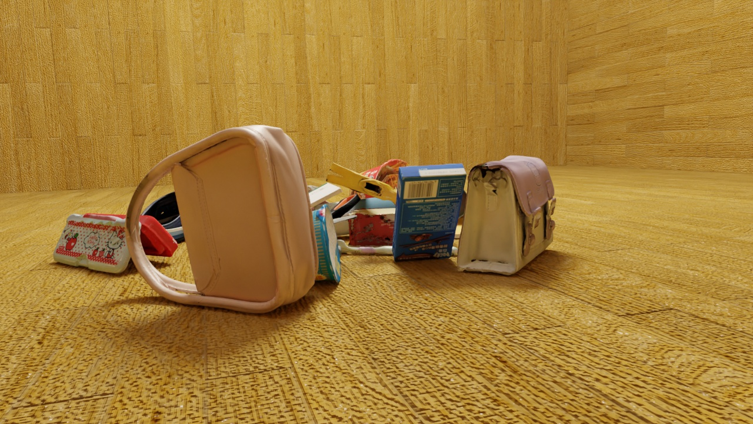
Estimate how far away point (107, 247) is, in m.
0.77
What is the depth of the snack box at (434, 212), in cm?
73.5
